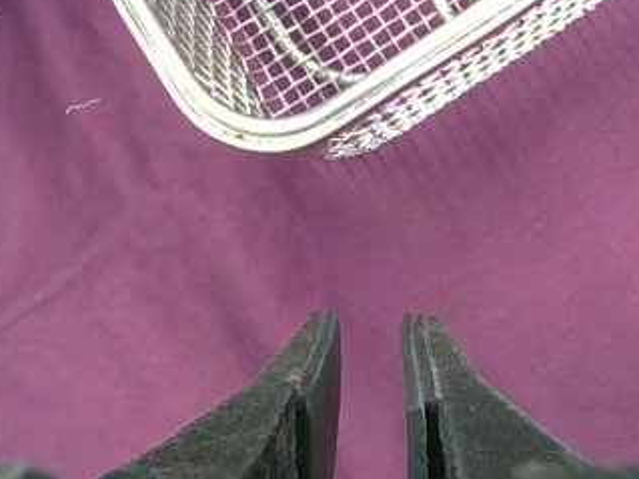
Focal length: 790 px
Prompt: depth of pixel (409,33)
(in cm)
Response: 22

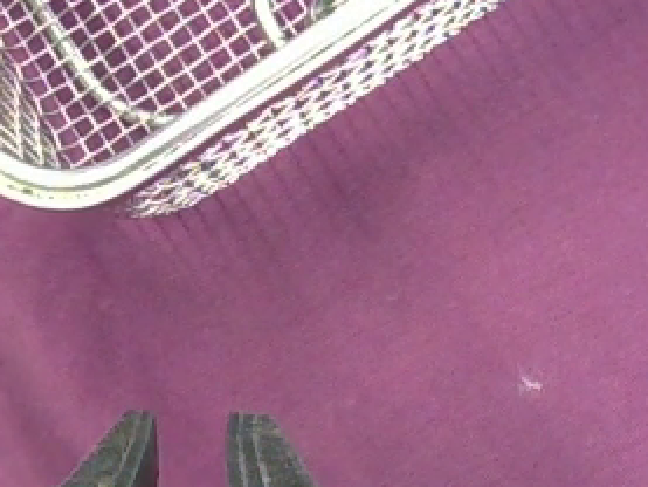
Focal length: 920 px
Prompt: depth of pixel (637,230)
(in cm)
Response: 22

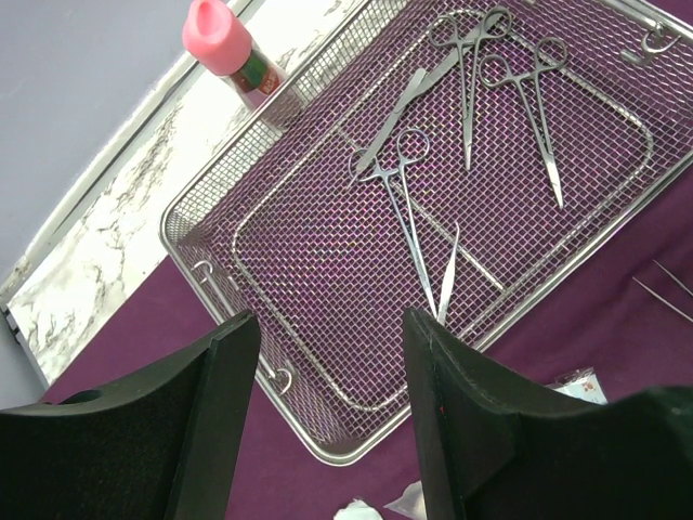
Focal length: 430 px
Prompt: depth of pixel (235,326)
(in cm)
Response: 12

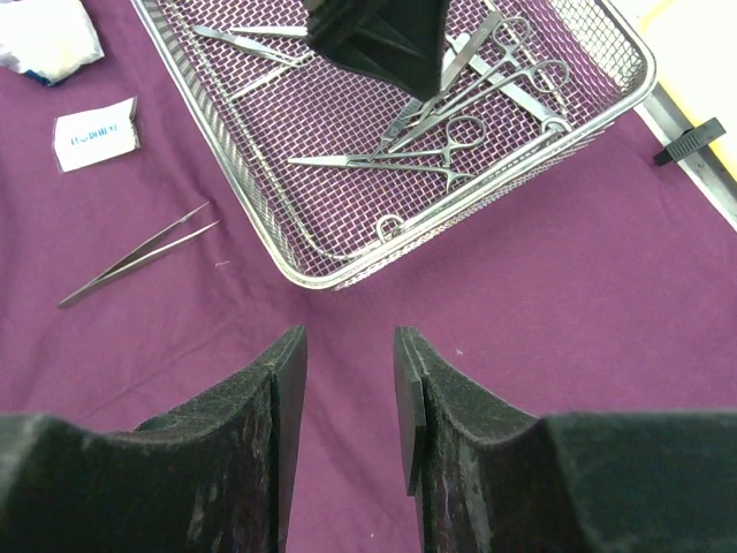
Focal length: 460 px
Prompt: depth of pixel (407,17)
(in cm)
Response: 21

